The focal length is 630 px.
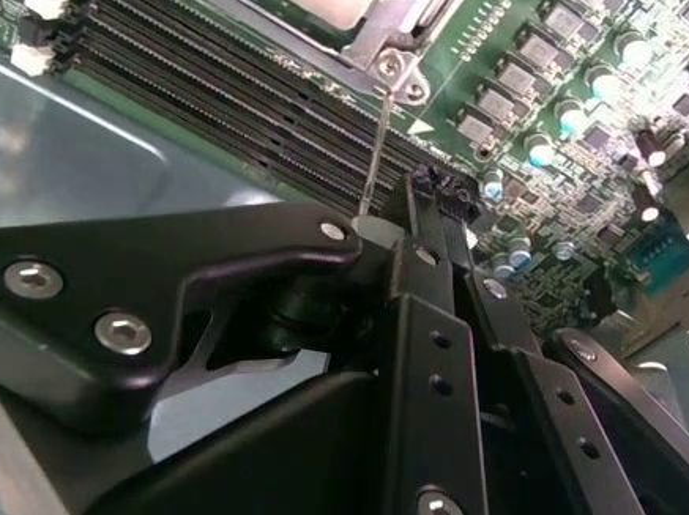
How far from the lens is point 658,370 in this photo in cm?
20.4

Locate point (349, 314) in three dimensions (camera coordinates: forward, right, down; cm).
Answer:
(11.3, 0.1, 1.0)

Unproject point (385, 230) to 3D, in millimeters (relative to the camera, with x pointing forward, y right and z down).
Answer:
(131, 9, -6)

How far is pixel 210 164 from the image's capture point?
8.90 inches

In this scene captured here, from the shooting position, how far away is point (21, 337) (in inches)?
2.63

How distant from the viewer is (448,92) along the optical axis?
0.649ft

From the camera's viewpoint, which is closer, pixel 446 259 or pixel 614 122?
pixel 446 259

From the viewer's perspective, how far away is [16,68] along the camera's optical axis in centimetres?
20.7

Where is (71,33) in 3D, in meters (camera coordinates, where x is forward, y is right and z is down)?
(0.192, -0.083, -0.068)

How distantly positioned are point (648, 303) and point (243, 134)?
0.158 m

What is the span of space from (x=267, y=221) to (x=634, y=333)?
167 mm

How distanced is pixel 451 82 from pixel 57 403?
159 mm

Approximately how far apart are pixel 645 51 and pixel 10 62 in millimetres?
199

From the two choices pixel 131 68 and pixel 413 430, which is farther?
pixel 131 68

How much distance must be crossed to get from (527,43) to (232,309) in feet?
0.414

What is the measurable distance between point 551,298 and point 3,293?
0.215 metres

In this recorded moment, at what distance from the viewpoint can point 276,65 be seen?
199 millimetres

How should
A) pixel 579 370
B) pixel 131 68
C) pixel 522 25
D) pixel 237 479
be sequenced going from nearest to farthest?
pixel 237 479 → pixel 579 370 → pixel 522 25 → pixel 131 68

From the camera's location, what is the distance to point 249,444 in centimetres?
7.2

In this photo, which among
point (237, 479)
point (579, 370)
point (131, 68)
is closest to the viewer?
point (237, 479)

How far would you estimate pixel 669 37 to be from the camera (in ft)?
0.581

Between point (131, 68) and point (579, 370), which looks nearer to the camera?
point (579, 370)

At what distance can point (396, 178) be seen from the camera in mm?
219
